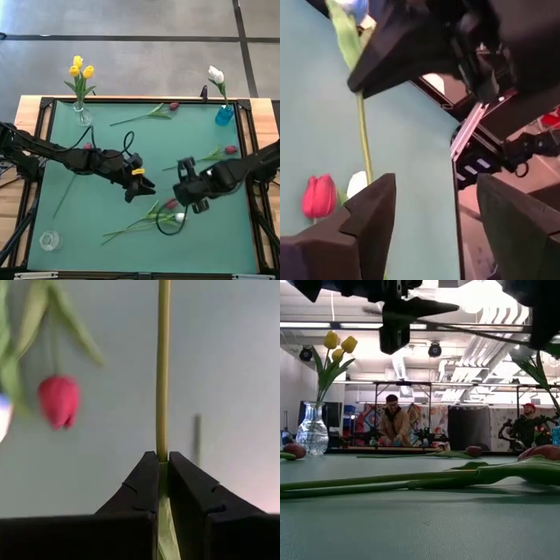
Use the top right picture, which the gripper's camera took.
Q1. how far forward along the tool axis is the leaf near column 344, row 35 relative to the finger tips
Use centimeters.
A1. 9.8 centimeters forward.

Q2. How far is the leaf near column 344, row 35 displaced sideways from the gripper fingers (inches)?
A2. Maybe 2.4 inches to the left.

